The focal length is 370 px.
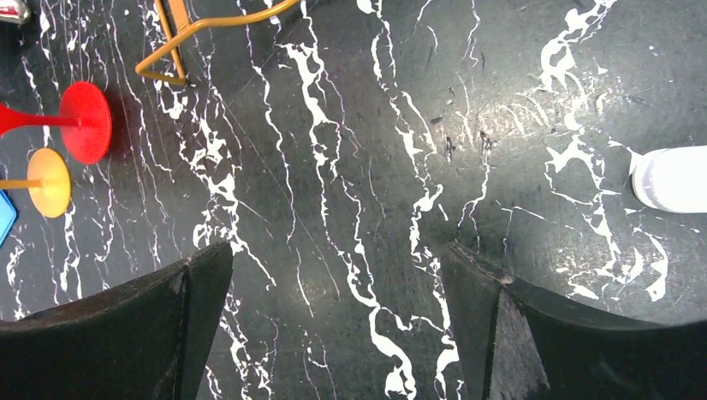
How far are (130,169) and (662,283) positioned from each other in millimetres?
407

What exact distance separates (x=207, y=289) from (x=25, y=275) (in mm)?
468

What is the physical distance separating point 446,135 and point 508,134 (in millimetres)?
36

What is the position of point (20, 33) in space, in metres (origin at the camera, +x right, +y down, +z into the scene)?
(-0.351, -0.175, 0.392)

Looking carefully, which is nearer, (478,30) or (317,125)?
(478,30)

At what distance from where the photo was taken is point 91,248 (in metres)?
0.381

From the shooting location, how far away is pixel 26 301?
0.441 m

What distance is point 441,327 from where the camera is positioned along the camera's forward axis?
0.241 meters

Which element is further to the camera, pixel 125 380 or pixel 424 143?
pixel 424 143

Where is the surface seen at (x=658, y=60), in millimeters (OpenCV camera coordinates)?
(153, -70, 184)

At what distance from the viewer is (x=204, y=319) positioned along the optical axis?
0.121m

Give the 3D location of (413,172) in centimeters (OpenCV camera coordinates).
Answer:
(3.9, -1.7, 23.9)

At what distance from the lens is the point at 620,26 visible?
18.9 cm

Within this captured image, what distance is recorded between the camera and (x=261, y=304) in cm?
29.8

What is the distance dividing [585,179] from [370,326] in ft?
0.539

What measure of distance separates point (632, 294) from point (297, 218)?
0.694ft

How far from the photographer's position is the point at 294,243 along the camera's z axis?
28.0 centimetres

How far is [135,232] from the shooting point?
0.350 m

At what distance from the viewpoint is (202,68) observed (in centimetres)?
30.0

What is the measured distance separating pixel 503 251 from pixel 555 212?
0.036 meters

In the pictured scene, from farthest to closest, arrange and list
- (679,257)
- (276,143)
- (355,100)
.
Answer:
(276,143), (355,100), (679,257)

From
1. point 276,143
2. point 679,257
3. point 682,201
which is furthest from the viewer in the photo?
point 276,143

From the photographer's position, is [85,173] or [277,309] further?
[85,173]
